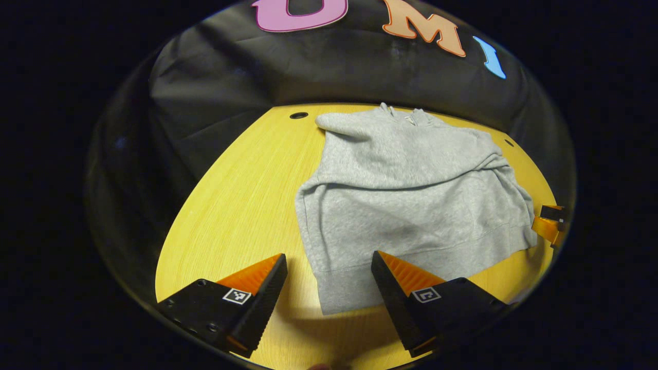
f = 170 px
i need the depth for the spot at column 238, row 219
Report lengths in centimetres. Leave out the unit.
18.8
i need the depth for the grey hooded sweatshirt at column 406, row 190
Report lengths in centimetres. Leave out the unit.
19.2
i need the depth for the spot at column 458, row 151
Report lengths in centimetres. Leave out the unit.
22.1
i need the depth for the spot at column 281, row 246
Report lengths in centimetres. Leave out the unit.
16.1
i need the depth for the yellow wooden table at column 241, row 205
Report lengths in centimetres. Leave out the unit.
20.4
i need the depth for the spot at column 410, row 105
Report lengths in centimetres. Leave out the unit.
44.8
